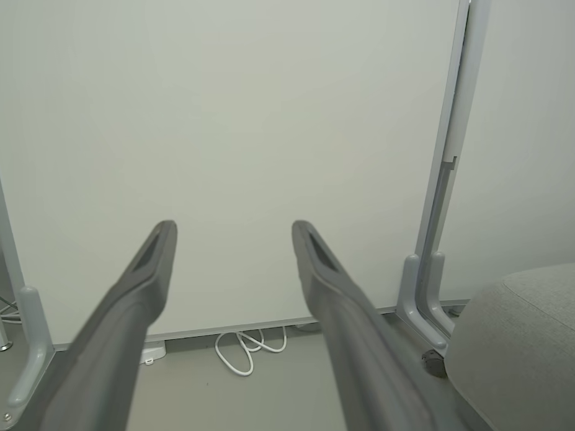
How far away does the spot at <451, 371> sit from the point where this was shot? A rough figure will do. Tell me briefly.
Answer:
Somewhere near 635 mm.
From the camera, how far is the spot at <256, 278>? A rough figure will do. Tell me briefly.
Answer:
Its depth is about 761 mm.
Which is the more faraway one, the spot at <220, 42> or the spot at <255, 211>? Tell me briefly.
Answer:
The spot at <255, 211>, by depth.
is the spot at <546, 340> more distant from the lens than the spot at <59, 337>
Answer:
no
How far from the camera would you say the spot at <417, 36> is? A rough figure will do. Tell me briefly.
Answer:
About 674 mm from the camera.
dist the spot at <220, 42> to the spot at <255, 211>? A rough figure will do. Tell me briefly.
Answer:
Roughly 359 mm in a straight line.
